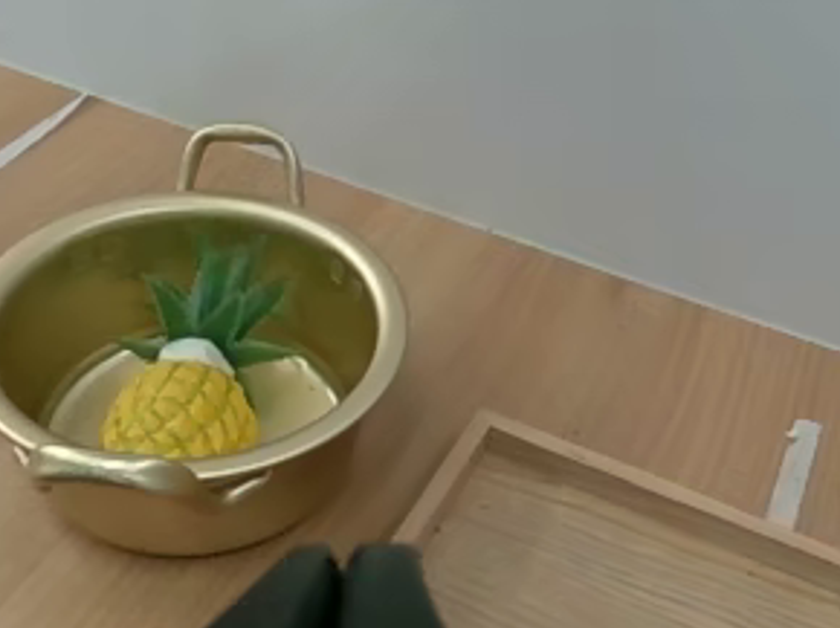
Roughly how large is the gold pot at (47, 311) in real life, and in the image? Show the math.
Real span ≈ 16.0 cm
Edges: (82, 211), (317, 509)
Span in pixels = √((317 - 82)² + (509 - 211)²) = 380 px
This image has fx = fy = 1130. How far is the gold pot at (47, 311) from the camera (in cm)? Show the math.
Distance from the camera = focal length × real span / span in pixels = 1130 × 16.0 / 380 = 47.6 cm
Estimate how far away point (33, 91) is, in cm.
67.2
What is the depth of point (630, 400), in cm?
51.8
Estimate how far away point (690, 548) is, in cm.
44.1
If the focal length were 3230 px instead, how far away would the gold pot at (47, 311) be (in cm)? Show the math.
Distance from the camera = focal length × real span / span in pixels = 3230 × 16.0 / 380 = 136.0 cm
